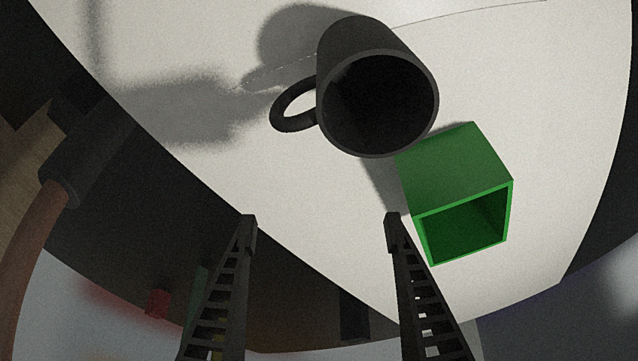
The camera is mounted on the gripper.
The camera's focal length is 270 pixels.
the mug @ (364, 92) z-depth: 21.1 centimetres
the bin @ (452, 182) z-depth: 20.4 centimetres
point (490, 90) z-depth: 21.0 centimetres
point (341, 320) z-depth: 205.9 centimetres
point (159, 118) z-depth: 23.4 centimetres
